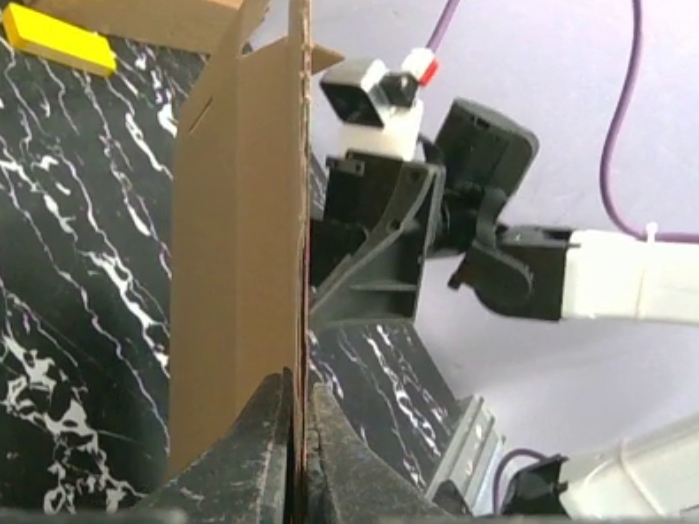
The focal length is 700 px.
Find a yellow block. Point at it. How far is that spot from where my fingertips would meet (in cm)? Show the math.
Where the fingertips would meet: at (297, 395), depth: about 14.9 cm
Yellow block: at (32, 32), depth: about 49.2 cm
Forward = object depth - fingertip depth = 49.2 - 14.9 = 34.3 cm
Right of the fingertips: about -19.3 cm
Down from the fingertips: about -21.5 cm
Straight-line distance = sqrt(forward^2 + right^2 + down^2) = sqrt(34.3^2 + (-19.3)^2 + (-21.5)^2) = 44.8 cm
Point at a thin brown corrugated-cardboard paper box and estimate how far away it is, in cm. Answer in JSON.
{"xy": [154, 11], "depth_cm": 59.3}
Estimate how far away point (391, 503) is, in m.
0.08
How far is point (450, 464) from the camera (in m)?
0.75
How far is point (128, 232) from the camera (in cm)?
50.1
